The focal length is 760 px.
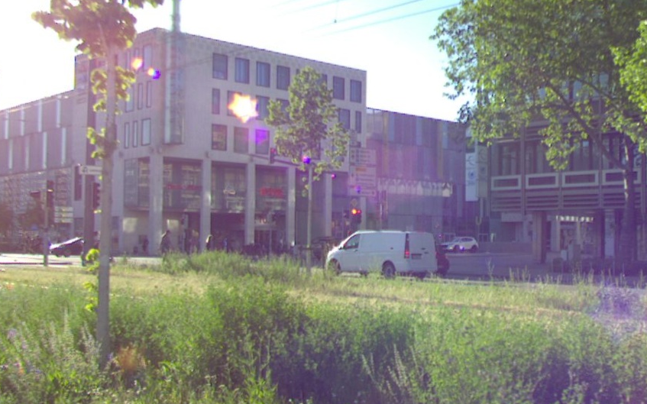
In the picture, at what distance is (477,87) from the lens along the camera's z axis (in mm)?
38969

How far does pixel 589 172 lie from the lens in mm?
47878

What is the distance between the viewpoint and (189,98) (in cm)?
7652

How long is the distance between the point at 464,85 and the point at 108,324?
107 feet

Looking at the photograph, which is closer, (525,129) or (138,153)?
(525,129)

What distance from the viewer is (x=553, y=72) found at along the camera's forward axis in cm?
3179

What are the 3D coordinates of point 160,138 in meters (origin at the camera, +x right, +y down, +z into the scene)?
(-15.26, -5.82, 74.41)

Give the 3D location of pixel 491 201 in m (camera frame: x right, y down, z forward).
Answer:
(10.26, -0.04, 45.51)

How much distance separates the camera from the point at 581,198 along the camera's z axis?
40983 mm

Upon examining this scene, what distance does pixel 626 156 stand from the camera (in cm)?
4220

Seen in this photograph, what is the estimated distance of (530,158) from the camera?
45269 mm

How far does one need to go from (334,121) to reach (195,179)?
5981cm

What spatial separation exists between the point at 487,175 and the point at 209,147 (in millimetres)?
38550

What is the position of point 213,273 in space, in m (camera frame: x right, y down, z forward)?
(-2.93, 1.90, 21.12)

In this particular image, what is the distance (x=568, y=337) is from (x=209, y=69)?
236ft

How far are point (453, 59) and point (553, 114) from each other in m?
5.86

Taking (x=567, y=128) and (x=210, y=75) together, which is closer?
(x=567, y=128)

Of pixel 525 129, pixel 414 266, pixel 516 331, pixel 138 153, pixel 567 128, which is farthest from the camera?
pixel 138 153

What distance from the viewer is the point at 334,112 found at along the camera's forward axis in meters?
21.9

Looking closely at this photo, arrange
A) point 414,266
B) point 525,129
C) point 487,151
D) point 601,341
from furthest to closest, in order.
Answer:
point 487,151 > point 525,129 > point 414,266 > point 601,341

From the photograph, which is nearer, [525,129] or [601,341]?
[601,341]

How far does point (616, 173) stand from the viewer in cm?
4098

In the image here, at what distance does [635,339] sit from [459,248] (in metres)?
68.2
